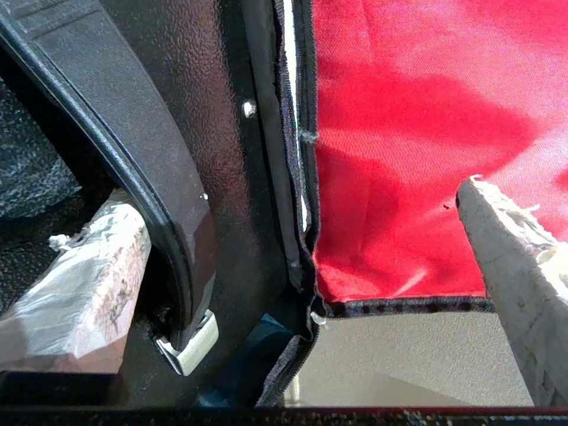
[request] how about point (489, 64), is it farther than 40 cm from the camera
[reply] no
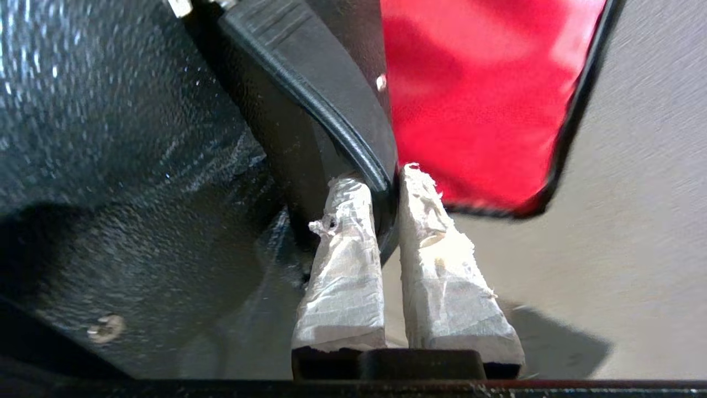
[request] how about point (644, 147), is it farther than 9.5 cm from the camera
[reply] yes
